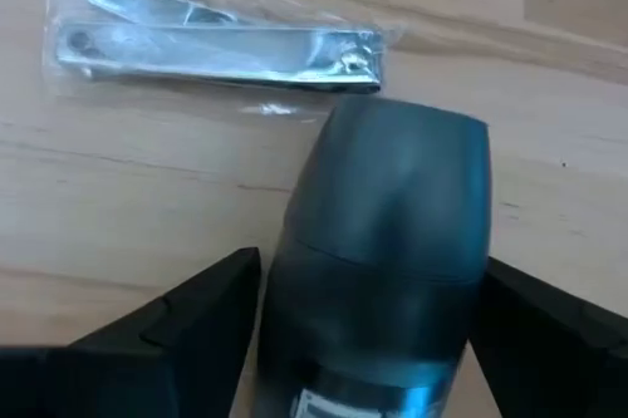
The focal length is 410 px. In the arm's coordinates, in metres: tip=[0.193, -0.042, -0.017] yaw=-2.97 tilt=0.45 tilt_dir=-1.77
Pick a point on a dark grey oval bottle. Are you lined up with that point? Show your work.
Dark grey oval bottle: pixel (377, 271)
Spot straight below the gripper: (358, 263)
Gap right in the picture ≈ -0.006 m, ignoring height (the point only appears right of the landing spot because of the viewpoint)
Gap up in the picture ≈ 0.002 m
Picture right, in the arm's axes = (cos(yaw), sin(yaw)) = (cos(-2.97), sin(-2.97)) = (-0.985, -0.171)
Picture up, in the arm's axes = (-sin(yaw), cos(yaw)) = (0.171, -0.985)
Move = gap right × picture right + gap up × picture up = -0.006 × (-0.985, -0.171) + 0.002 × (0.171, -0.985) = (0.006, -0.001) m
Goal = tip + move = (0.193, -0.042) + (0.006, -0.001) = (0.199, -0.043) m
Length of the move = √(0.006² + (-0.001)²) = 0.006 m
Lined up (within 0.02 m)? 0.006 < 0.02, so yes
